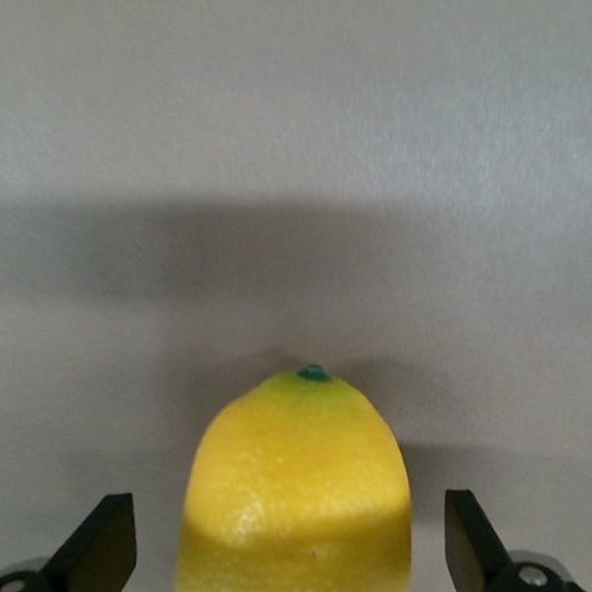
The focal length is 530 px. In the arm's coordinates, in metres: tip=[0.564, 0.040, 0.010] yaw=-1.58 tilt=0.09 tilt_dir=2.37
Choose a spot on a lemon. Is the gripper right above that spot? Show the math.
Lemon: pixel (296, 542)
Where the gripper would land: (289, 501)
Gap right in the image ≈ 0.007 m
Gap up in the image ≈ 0.016 m, ignoring height (the point only appears below the landing spot because of the viewpoint)
Image right, in the arm's axes = (cos(yaw), sin(yaw)) = (cos(-1.58), sin(-1.58)) = (-0.009, -1.000)
Image up, in the arm's axes = (-sin(yaw), cos(yaw)) = (1.000, -0.009)
Move = gap right × image right + gap up × image up = 0.007 × (-0.009, -1.000) + 0.016 × (1.000, -0.009) = (0.016, -0.007) m
Goal = tip + move = (0.564, 0.040) + (0.016, -0.007) = (0.580, 0.033) m
Distance to move = √(0.016² + (-0.007)²) = 0.017 m
Lined up (within 0.02 m)? 0.017 < 0.02, so yes
